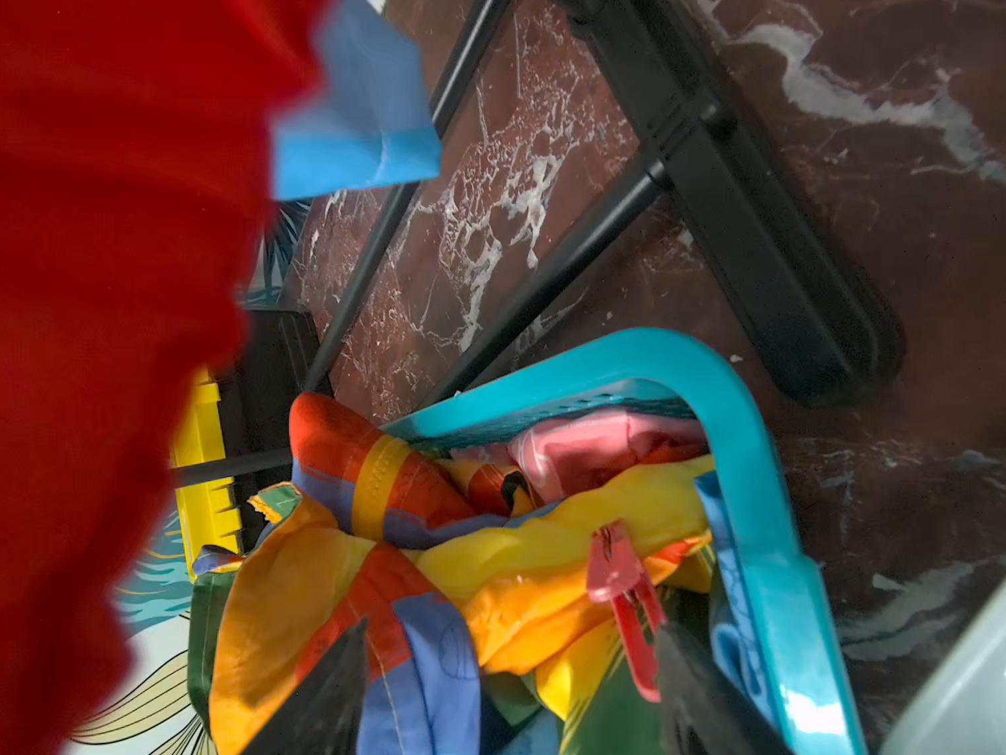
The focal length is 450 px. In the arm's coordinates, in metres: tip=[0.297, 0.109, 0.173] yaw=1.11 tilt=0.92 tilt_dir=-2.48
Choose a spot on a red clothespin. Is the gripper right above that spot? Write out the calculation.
Red clothespin: pixel (623, 594)
Spot straight below the gripper: (631, 580)
Error right in the picture ≈ -0.001 m
Error up in the picture ≈ -0.004 m
Picture right, in the arm's axes = (cos(yaw), sin(yaw)) = (cos(1.11), sin(1.11)) = (0.445, 0.896)
Picture up, in the arm's axes = (-sin(yaw), cos(yaw)) = (-0.896, 0.445)
Move = error right * picture right + error up * picture up = -0.001 * (0.445, 0.896) + (-0.004) * (-0.896, 0.445) = (0.003, -0.003) m
Target = tip + move = (0.297, 0.109) + (0.003, -0.003) = (0.300, 0.106) m
Length of the move = sqrt(0.003^2 + (-0.003)^2) = 0.004 m
Lined up (within 0.02 m)? 0.004 < 0.02, so yes
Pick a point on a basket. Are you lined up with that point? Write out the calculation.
Basket: pixel (744, 428)
Spot straight below the gripper: (631, 580)
Error right in the picture ≈ 0.020 m
Error up in the picture ≈ 0.040 m
Picture right, in the arm's axes = (cos(yaw), sin(yaw)) = (cos(1.11), sin(1.11)) = (0.445, 0.896)
Picture up, in the arm's axes = (-sin(yaw), cos(yaw)) = (-0.896, 0.445)
Move = error right * picture right + error up * picture up = 0.020 * (0.445, 0.896) + 0.040 * (-0.896, 0.445) = (-0.027, 0.036) m
Target = tip + move = (0.297, 0.109) + (-0.027, 0.036) = (0.270, 0.145) m
Length of the move = sqrt((-0.027)^2 + 0.036^2) = 0.045 m
Lined up (within 0.02 m)? 0.045 >= 0.02, so no
